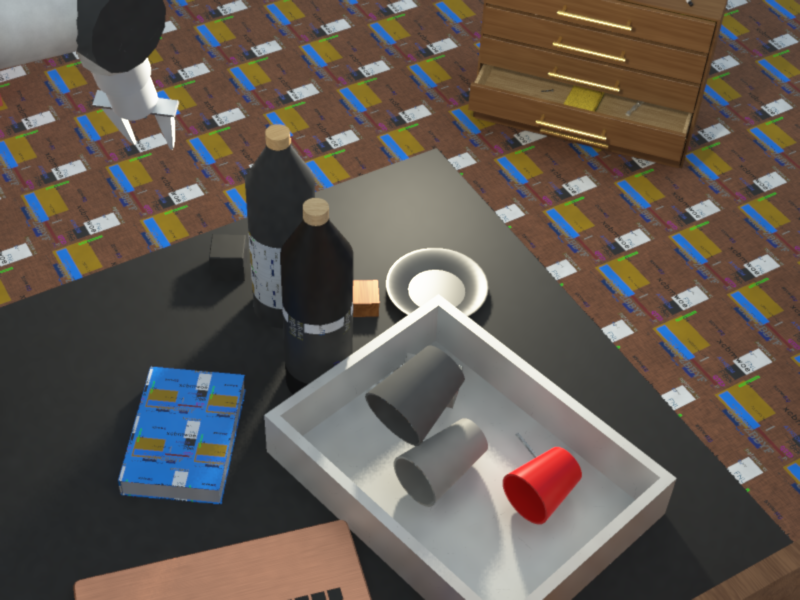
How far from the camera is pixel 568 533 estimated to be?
5.154 feet

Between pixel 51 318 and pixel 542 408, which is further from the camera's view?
pixel 51 318

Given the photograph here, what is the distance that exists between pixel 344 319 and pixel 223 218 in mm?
1473

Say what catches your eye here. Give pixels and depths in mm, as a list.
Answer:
- book [183,436]: 1615 mm

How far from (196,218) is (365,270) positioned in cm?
123.3

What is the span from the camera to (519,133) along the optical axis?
3.258 metres

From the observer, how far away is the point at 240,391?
166.6 cm

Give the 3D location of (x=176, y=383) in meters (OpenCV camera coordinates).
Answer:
(-0.287, 0.107, 1.672)

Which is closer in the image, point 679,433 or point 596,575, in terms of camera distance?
point 596,575

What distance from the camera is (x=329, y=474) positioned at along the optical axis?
1530 millimetres

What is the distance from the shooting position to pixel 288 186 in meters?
1.606

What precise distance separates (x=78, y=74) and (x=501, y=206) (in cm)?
116.3

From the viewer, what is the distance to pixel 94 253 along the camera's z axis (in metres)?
2.924

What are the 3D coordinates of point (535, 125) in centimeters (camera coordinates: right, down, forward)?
(32.6, -42.0, 313.2)

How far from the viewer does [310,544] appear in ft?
5.045

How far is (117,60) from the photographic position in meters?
1.383

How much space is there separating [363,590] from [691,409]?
4.425ft

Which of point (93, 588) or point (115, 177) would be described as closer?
point (93, 588)
